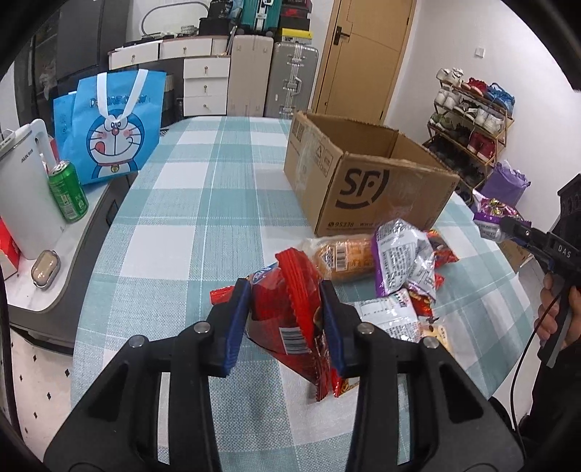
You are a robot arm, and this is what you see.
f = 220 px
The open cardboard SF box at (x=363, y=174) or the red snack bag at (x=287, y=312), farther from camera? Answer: The open cardboard SF box.
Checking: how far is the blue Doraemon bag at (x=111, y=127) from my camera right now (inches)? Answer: 16.7 inches.
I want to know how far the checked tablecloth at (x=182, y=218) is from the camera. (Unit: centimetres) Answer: 31.3 centimetres.
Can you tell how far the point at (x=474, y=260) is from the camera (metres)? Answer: 0.350 metres.
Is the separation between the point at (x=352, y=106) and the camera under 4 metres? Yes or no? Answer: Yes.
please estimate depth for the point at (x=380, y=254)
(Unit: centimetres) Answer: 23.4 centimetres.
